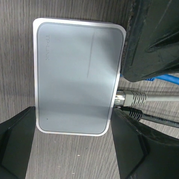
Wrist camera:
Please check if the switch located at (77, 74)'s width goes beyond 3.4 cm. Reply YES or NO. YES
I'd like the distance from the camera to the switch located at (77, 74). Measured from the camera, the switch located at (77, 74) is 13.0 cm away.
